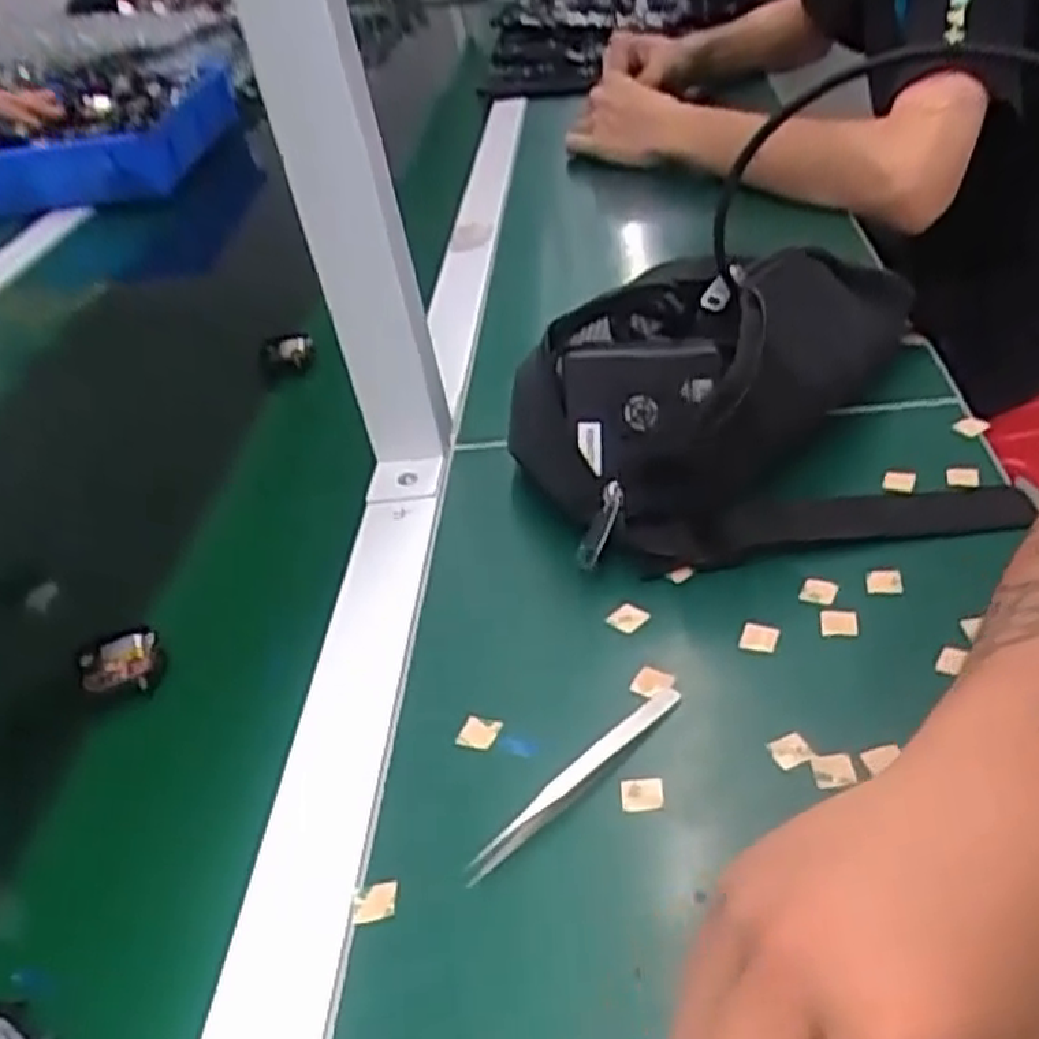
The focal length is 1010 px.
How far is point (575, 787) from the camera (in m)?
0.381
